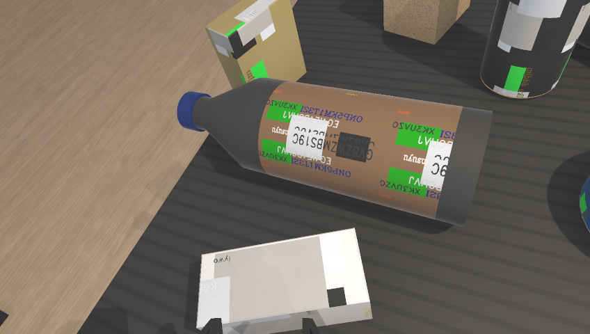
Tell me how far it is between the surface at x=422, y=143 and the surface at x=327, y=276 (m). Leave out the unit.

0.084

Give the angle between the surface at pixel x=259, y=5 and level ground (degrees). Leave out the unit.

0

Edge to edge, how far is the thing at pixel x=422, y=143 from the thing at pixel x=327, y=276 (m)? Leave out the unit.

0.023

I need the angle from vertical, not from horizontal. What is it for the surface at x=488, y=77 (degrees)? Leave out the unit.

0

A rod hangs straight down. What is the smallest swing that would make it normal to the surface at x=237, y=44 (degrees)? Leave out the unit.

90

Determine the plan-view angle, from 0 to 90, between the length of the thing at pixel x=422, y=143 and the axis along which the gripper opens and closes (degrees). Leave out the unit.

24

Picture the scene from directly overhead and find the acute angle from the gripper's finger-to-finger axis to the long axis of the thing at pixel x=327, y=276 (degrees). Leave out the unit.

5

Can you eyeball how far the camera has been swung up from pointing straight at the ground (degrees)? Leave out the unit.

38

